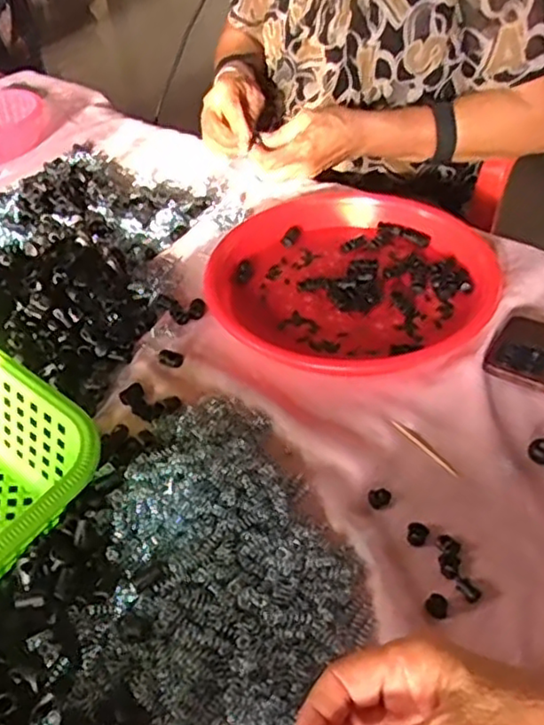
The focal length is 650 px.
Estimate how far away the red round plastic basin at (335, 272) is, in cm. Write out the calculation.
Edge pixels: (203, 282), (503, 282)
Real span ≈ 27.9 cm
Span in the image = 503 − 203 = 300 px
Depth = focal length × real span / span in the image = 650 × 27.9 / 300 = 60.5 cm
